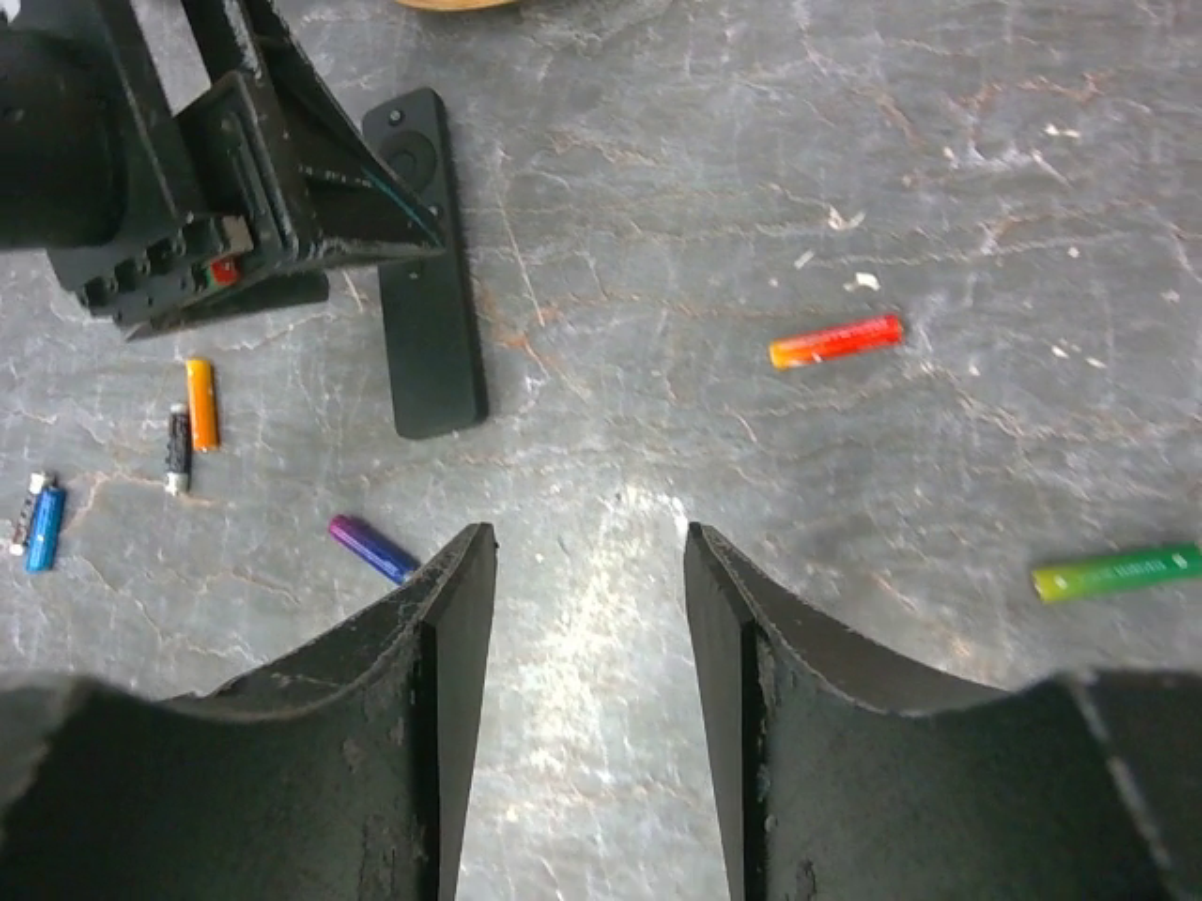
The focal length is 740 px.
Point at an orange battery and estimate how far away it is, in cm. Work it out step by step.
Location: (200, 402)
Opposite edges: (198, 358), (206, 452)
Apparent span = √((206 − 198)² + (452 − 358)²) = 94 px
True span ≈ 4.5 cm
Distance = focal length × true span / apparent span = 740 × 4.5 / 94 = 35.4 cm
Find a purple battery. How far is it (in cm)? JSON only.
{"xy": [370, 549], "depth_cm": 30.4}
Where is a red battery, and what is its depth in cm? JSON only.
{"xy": [836, 338], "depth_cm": 24.6}
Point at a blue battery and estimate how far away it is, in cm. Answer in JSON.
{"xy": [42, 520], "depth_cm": 36.8}
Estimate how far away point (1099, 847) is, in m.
0.034
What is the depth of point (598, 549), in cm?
27.6
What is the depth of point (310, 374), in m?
0.331
